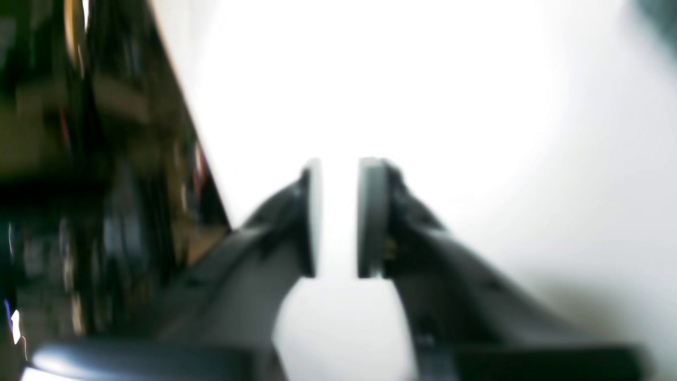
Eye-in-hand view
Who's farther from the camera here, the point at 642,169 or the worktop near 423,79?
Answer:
The more distant is the worktop near 423,79.
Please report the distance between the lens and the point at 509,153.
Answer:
Approximately 19.1 centimeters.
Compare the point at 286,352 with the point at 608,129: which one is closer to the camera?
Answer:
It looks like the point at 608,129 is nearer.
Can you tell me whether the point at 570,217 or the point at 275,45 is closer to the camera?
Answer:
The closer one is the point at 570,217.
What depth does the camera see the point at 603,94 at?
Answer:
15.5 centimeters.
